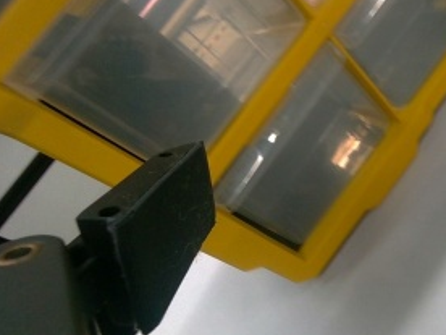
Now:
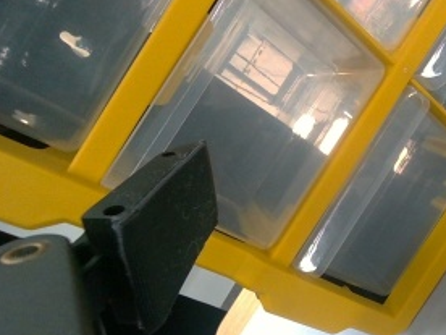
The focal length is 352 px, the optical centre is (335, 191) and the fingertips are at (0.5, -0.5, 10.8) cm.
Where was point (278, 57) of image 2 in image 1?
out of view
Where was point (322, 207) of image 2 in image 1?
[237, 147]
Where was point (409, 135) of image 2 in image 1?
[325, 88]
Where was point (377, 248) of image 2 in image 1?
[293, 197]
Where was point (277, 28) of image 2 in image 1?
out of view
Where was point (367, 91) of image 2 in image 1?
[287, 42]
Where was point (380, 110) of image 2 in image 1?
[298, 60]
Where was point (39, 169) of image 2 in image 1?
out of view
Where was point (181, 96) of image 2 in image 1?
[95, 8]
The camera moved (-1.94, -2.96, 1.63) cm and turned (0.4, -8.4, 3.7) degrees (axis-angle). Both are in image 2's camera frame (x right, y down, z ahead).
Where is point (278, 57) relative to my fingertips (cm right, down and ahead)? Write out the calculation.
Match in image 1: out of view, so can't triangulate
Depth: about 15.9 cm
Right of the camera = (x - centre x) * depth / focal length = (278 - 335) * 15.9 / 352 = -2.6 cm
Down from the camera = (y - centre y) * depth / focal length = (57 - 191) * 15.9 / 352 = -6.1 cm
Offset = (right, down, depth) - fingertips = (-2.6, -6.1, 15.9) - (0.5, -0.5, 10.8) = (-3.1, -5.6, 5.1) cm
If I closed now, would that point be between the fingertips? no
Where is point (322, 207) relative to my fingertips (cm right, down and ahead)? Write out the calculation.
Match in image 1: (237, 147)
Lens distortion: small
Without the rotation = (237, 147) rotated by (-0.4, 8.4, -3.7) degrees = (288, 155)
Shift in y = 155 - 207 = -52 px
Pixels from centre = 155 - 191 = -36 px
Depth = (focal length * move down - pixels from centre * move ahead) / shift = (352 * (-2.96) - (-36) * 1.63) / (-52) = (-1041.92 - (-58.68)) / (-52) = -983.24 / (-52) = 18.9 cm
Right of the camera = (x - centre x) * depth / focal length = (322 - 335) * 18.9 / 352 = -0.7 cm
Down from the camera = (y - centre y) * depth / focal length = (207 - 191) * 18.9 / 352 = 0.9 cm
Offset = (right, down, depth) - fingertips = (-0.7, 0.9, 18.9) - (0.5, -0.5, 10.8) = (-1.2, 1.4, 8.1) cm
If I closed now, would that point be between the fingertips? no
